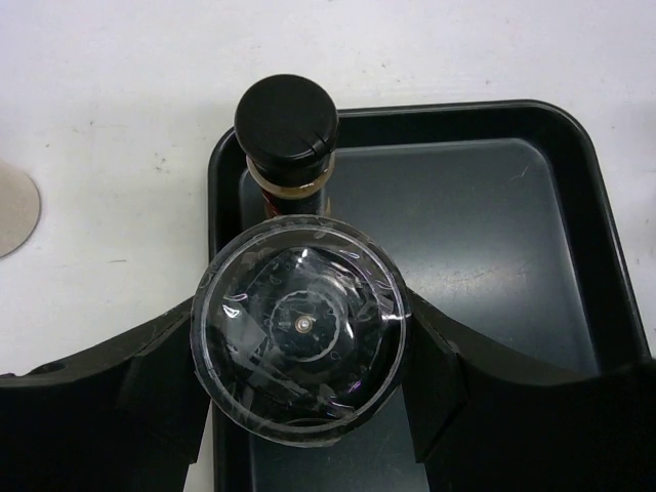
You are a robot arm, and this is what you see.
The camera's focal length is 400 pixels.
If I drew a straight line from pixel (248, 258) to pixel (437, 66), how long would it be?
a. 24.7 cm
b. 9.6 cm
c. 6.0 cm
d. 15.4 cm
a. 24.7 cm

Check the photo: how much farther is pixel (437, 66) than pixel (178, 433)?
a. 18.8 cm
b. 41.4 cm
c. 27.9 cm
d. 12.7 cm
a. 18.8 cm

If I'm looking through this camera, how far away is pixel (248, 258)?
a. 7.2 cm
b. 11.4 cm
b. 11.4 cm

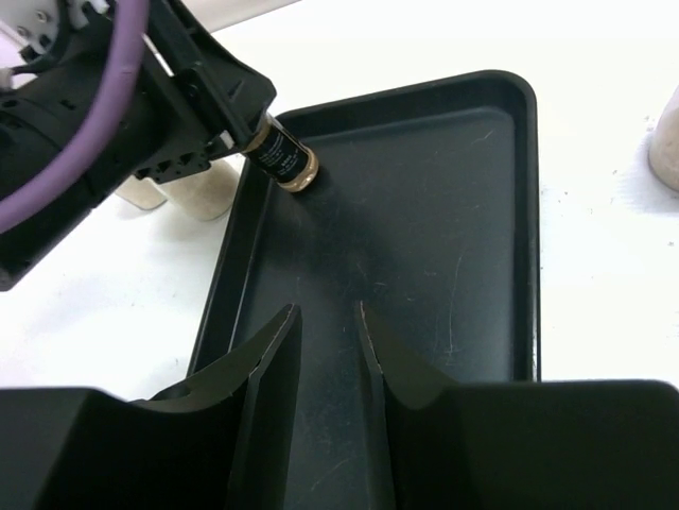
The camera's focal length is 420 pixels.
If I drew a straight line from pixel (424, 240) to pixel (420, 134), how long would it be?
a. 9.4 cm
b. 5.3 cm
a. 9.4 cm

Check the photo: how much farther is pixel (444, 74) than pixel (360, 403)?
a. 7.8 cm
b. 16.1 cm
a. 7.8 cm

If I'm looking through this camera, how far away is pixel (424, 240)?
a. 55.4 cm
b. 15.8 cm
c. 29.6 cm
c. 29.6 cm

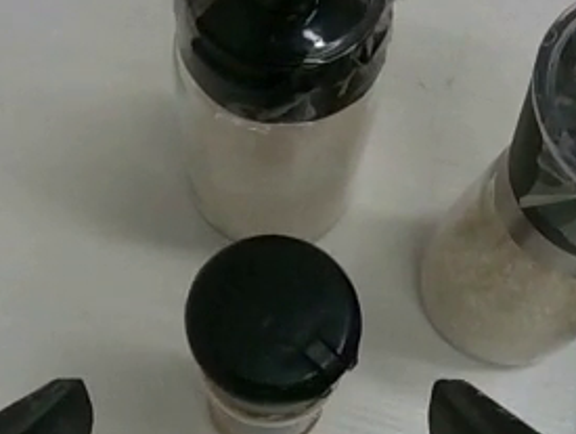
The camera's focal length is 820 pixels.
If I drew a straight line from pixel (256, 372) to pixel (1, 189), how long would it be?
a. 28.5 cm
b. 10.4 cm
c. 17.2 cm
d. 47.3 cm
c. 17.2 cm

Check the photo: how much farther is pixel (1, 189) than pixel (256, 372)?
a. 13.1 cm
b. 25.9 cm
a. 13.1 cm

If I'm looking through this camera, how far away is pixel (501, 388)?
a. 29.2 cm
b. 19.2 cm
a. 29.2 cm

